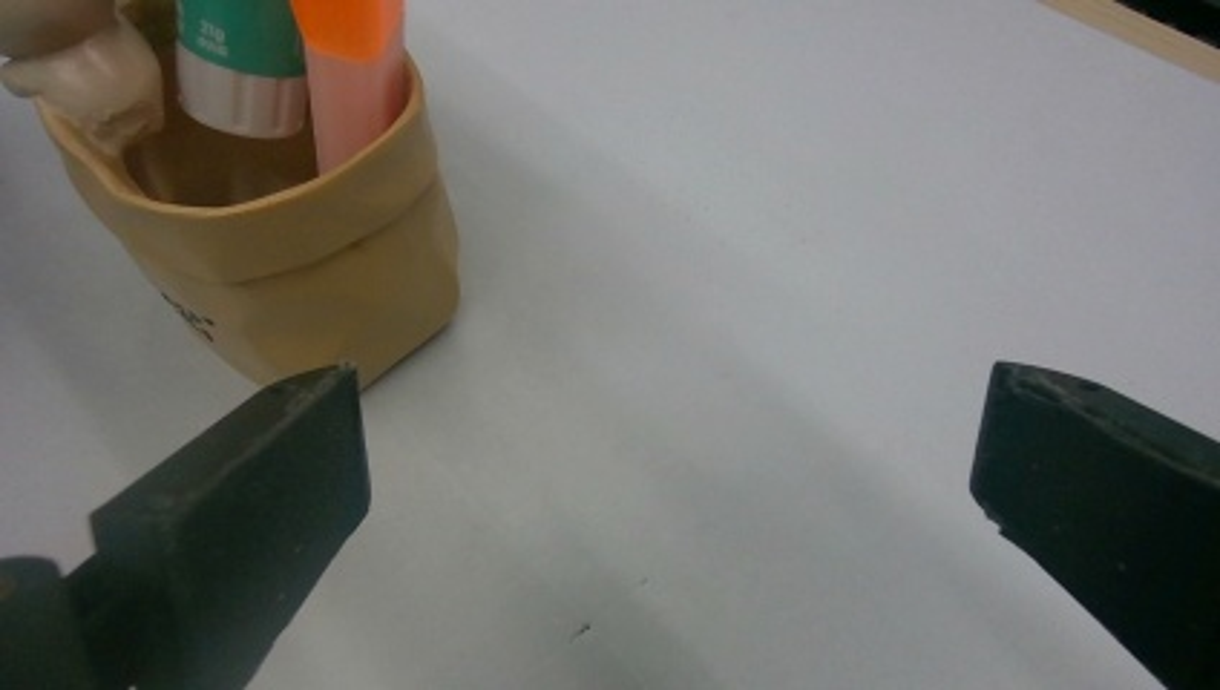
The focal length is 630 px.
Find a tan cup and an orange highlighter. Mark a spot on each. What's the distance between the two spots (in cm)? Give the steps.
Tan cup: at (303, 271), depth ≈ 12.5 cm
Orange highlighter: at (349, 76), depth ≈ 11.3 cm
Offset across the image ≈ 3.7 cm
Depth offset = 12.5 − 11.3 = 1.2 cm
Straight-line distance = √(offset across the image² + depth offset²) = √(3.7² + 1.2²) = 3.9 cm
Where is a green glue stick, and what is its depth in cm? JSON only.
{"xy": [243, 93], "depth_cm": 12.9}
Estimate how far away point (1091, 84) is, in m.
0.29
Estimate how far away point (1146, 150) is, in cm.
26.3
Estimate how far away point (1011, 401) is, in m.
0.08
